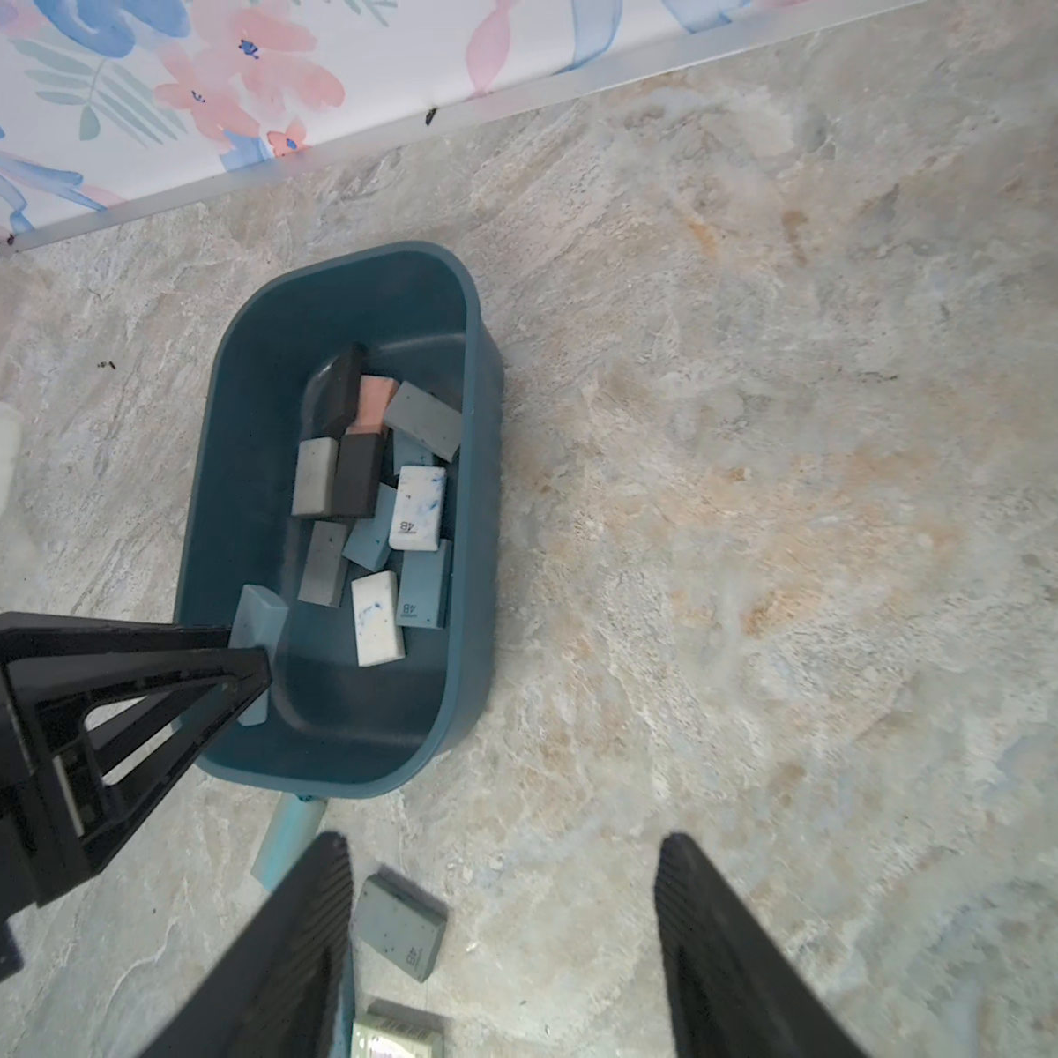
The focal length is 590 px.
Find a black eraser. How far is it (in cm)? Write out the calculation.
Location: (361, 446)
Edge pixels: (351, 517), (363, 434)
Apparent size = √((363 - 351)² + (517 - 434)²) = 84 px
Real size ≈ 4.5 cm
Distance from the camera = focal length · real size / apparent size = 590 · 4.5 / 84 = 31.6 cm
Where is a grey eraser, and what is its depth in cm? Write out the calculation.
Location: (396, 923)
Edge pixels: (381, 953), (416, 899)
Apparent size = √((416 - 381)² + (953 - 899)²) = 64 px
Real size ≈ 2.9 cm
Distance from the camera = focal length · real size / apparent size = 590 · 2.9 / 64 = 26.7 cm
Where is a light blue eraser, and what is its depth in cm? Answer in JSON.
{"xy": [366, 545], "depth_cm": 32.9}
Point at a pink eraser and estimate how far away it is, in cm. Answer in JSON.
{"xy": [378, 387], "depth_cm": 35.1}
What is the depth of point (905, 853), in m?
0.223
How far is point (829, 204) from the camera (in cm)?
28.8
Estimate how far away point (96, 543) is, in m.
0.439
